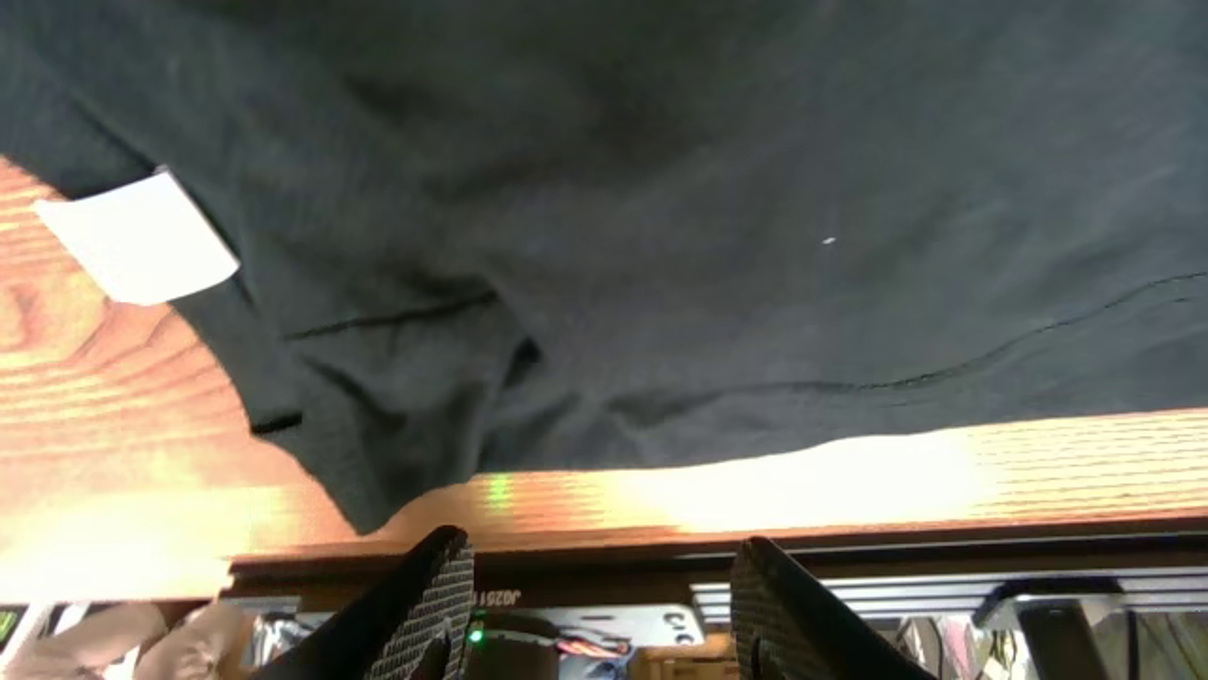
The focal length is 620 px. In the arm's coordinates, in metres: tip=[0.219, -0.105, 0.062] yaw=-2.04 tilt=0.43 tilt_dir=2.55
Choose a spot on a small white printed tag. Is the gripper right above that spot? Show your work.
Small white printed tag: pixel (136, 235)
Going straight down, the gripper lands at: (620, 250)
Error right in the image ≈ -0.112 m
Error up in the image ≈ 0.003 m
Image right, in the arm's axes = (cos(yaw), sin(yaw)) = (cos(-2.04), sin(-2.04)) = (-0.452, -0.892)
Image up, in the arm's axes = (-sin(yaw), cos(yaw)) = (0.892, -0.452)
Move = error right × image right + error up × image up = -0.112 × (-0.452, -0.892) + 0.003 × (0.892, -0.452) = (0.053, 0.099) m
Target = tip + move = (0.219, -0.105) + (0.053, 0.099) = (0.272, -0.006) m
Length of the move = √(0.053² + 0.099²) = 0.112 m
Lined up (within 0.02 m)? 0.112 ≥ 0.02, so no
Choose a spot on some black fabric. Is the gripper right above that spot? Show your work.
Black fabric: pixel (699, 308)
Going straight down, the gripper lands at: (620, 250)
Error right in the image ≈ 0.019 m
Error up in the image ≈ -0.014 m
Image right, in the arm's axes = (cos(yaw), sin(yaw)) = (cos(-2.04), sin(-2.04)) = (-0.452, -0.892)
Image up, in the arm's axes = (-sin(yaw), cos(yaw)) = (0.892, -0.452)
Move = error right × image right + error up × image up = 0.019 × (-0.452, -0.892) + (-0.014) × (0.892, -0.452) = (-0.021, -0.011) m
Target = tip + move = (0.219, -0.105) + (-0.021, -0.011) = (0.198, -0.116) m
Length of the move = √((-0.021)² + (-0.011)²) = 0.024 m
Lined up (within 0.02 m)? 0.024 ≥ 0.02, so no
